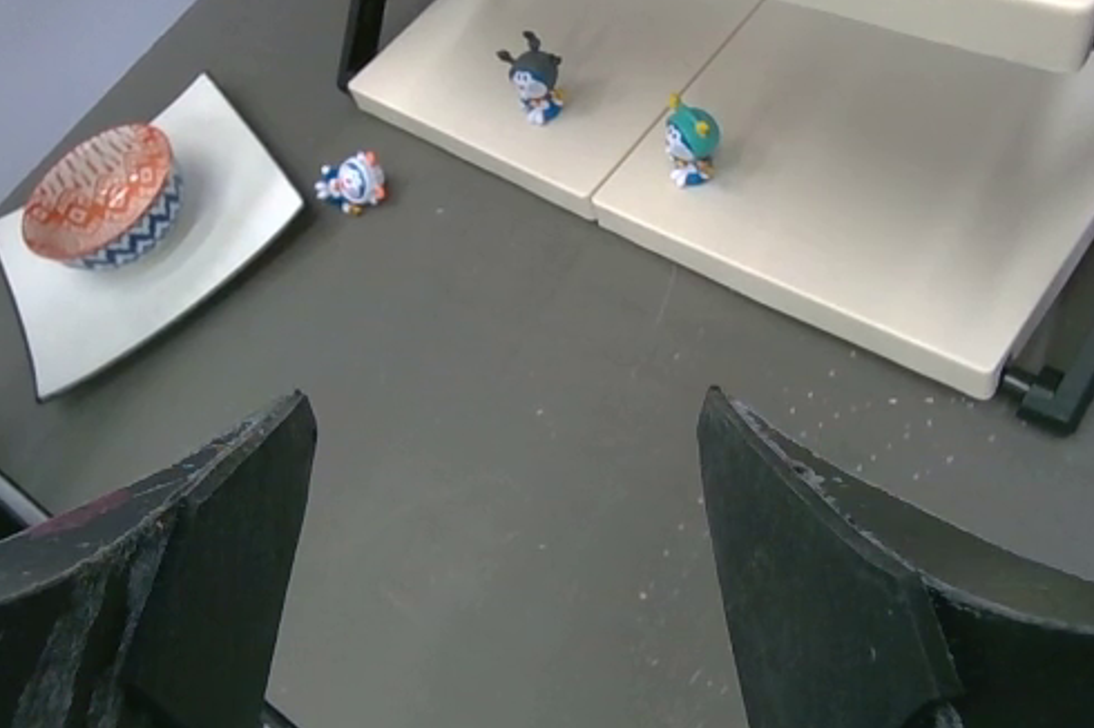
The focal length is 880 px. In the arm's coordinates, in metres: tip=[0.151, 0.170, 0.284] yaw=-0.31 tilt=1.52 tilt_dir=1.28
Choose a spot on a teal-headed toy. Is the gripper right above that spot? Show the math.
Teal-headed toy: at (693, 135)
Where the gripper would land: (715, 725)
Error right in the picture ≈ 0.033 m, ignoring height (the point only appears left of the landing spot because of the viewpoint)
Error up in the picture ≈ 0.266 m
Picture right, in the arm's axes = (cos(yaw), sin(yaw)) = (cos(-0.31), sin(-0.31)) = (0.952, -0.305)
Picture up, in the arm's axes = (-sin(yaw), cos(yaw)) = (0.305, 0.952)
Move = error right · picture right + error up · picture up = 0.033 · (0.952, -0.305) + 0.266 · (0.305, 0.952) = (0.113, 0.243) m
Target = tip + move = (0.151, 0.170) + (0.113, 0.243) = (0.264, 0.413) m
Distance to move = √(0.113² + 0.243²) = 0.268 m
Lined up (within 0.02 m)? 0.268 ≥ 0.02, so no
